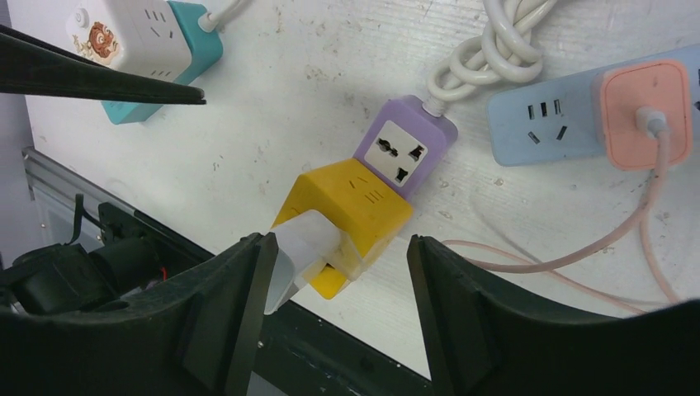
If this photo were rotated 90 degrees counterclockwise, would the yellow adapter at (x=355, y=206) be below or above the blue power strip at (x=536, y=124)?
below
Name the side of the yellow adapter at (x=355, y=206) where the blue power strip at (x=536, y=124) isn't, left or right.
left
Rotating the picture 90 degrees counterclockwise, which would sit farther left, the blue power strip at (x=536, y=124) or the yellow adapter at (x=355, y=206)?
the blue power strip
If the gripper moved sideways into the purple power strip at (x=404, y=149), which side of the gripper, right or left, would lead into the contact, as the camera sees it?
right
